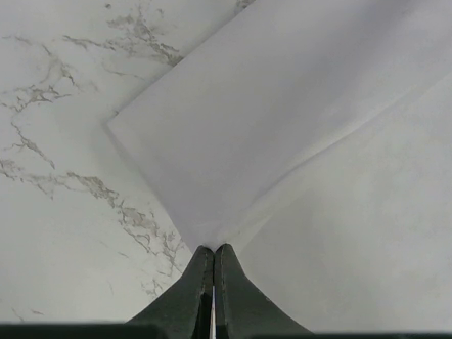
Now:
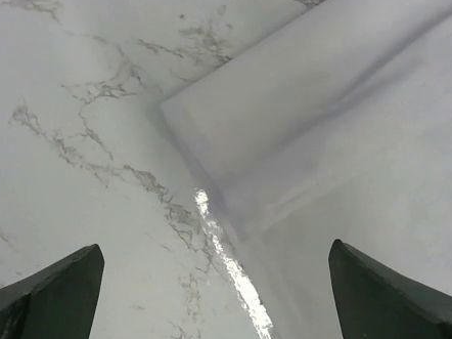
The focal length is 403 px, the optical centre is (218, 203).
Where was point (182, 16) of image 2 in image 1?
[108, 6]
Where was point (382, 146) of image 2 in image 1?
[337, 121]
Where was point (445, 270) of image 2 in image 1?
[418, 243]
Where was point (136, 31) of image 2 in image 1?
[61, 27]
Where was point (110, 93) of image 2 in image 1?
[42, 97]
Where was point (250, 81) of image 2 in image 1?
[189, 67]
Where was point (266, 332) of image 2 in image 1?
hidden
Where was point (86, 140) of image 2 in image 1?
[23, 151]
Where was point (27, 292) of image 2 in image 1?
on the gripper
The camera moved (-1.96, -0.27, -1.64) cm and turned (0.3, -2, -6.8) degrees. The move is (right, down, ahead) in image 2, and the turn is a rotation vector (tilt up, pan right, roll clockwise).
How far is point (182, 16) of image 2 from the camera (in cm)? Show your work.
Match in image 1: (108, 6)
Lens distortion: small
Without the rotation = (108, 6) rotated by (-0.3, 2, 6.8) degrees = (147, -1)
Disparity in x = 147 - 182 = -35 px
Pixels from centre = 147 - 218 = -71 px
Depth = (focal length * move right - pixels from centre * move ahead) / disparity = (403 * (-1.96) - (-71) * (-1.64)) / (-35) = (-789.88 - 116.44) / (-35) = -906.32 / (-35) = 25.9 cm
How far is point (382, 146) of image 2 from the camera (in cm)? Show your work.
Match in image 1: (337, 121)
Lens distortion: small
Without the rotation = (337, 121) rotated by (-0.3, 2, 6.8) degrees = (361, 138)
Disparity in x = 361 - 382 = -21 px
Pixels from centre = 361 - 218 = 143 px
Depth = (focal length * move right - pixels from centre * move ahead) / disparity = (403 * (-1.96) - 143 * (-1.64)) / (-21) = (-789.88 - (-234.52)) / (-21) = -555.36 / (-21) = 26.4 cm
